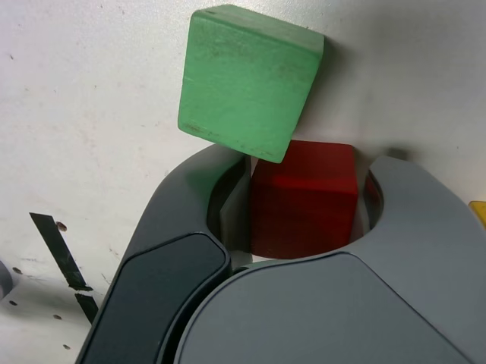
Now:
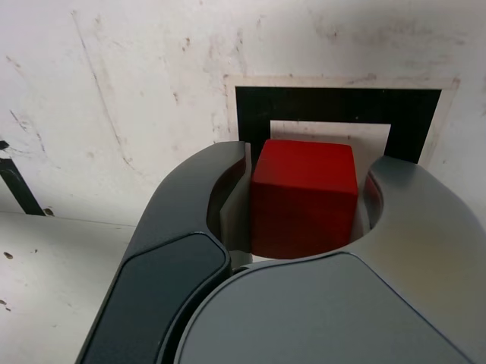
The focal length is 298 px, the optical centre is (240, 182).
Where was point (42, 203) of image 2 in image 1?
hidden
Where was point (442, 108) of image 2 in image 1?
hidden
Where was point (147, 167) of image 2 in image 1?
hidden
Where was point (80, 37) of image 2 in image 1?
hidden
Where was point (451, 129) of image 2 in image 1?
hidden
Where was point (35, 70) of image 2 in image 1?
hidden
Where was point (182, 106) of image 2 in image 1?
hidden
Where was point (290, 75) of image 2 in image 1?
hidden
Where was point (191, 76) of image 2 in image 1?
hidden
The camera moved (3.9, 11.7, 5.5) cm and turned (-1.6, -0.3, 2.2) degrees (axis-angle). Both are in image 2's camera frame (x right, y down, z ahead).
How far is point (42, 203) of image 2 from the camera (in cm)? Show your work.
Match in image 1: hidden, so can't triangulate
Depth by eye ~ 23.8 cm
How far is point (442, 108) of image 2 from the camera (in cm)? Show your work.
Match in image 1: hidden, so can't triangulate
Depth by eye ~ 14.0 cm
